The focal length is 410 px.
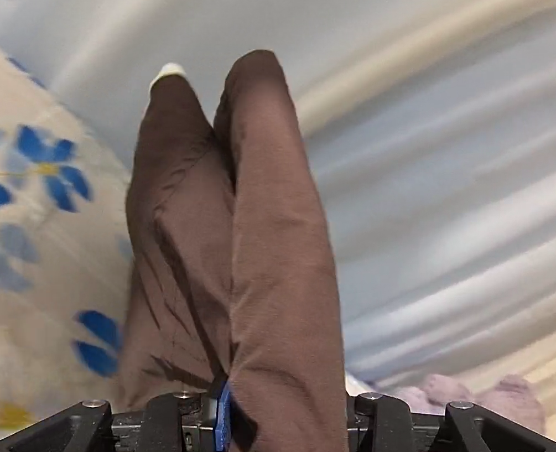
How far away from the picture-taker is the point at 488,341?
84.9 centimetres

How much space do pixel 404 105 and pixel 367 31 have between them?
12.9 cm

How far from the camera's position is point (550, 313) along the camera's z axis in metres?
0.79

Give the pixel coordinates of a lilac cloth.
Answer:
[484,399]

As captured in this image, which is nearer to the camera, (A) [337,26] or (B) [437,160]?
(A) [337,26]

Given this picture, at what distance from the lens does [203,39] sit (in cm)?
44.3

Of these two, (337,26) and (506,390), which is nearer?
(337,26)

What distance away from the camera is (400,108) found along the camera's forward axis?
541 millimetres

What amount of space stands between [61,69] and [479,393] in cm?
98.6

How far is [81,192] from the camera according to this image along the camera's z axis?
0.30 metres

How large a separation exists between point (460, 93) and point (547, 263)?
0.44m

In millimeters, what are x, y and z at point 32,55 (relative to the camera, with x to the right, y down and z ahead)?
(-304, -228, 421)

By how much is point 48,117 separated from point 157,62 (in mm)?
179

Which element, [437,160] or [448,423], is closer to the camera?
[448,423]

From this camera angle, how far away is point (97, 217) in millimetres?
306

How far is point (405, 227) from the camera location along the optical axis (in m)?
0.67

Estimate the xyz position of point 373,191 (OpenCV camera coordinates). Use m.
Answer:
(0.148, -0.055, 0.628)

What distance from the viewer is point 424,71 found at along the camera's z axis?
492 millimetres

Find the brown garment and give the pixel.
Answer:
(235, 244)
